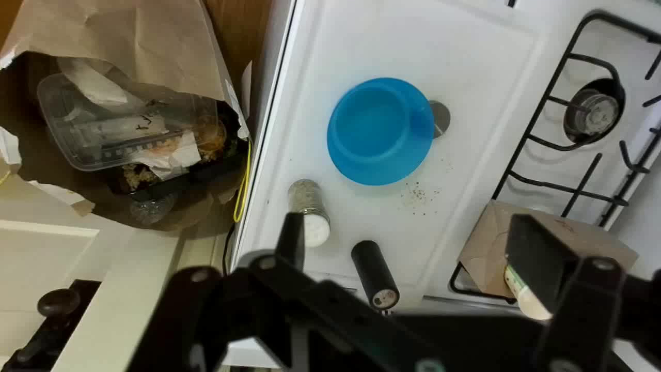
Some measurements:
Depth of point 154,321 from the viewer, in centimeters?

Approx. 9.0 cm

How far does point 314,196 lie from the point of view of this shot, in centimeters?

Approx. 43.8 cm

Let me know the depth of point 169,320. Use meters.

Approx. 0.090 m

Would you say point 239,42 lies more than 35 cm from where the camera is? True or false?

True

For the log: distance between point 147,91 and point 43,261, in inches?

Approx. 19.7 in

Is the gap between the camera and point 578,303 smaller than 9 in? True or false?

True

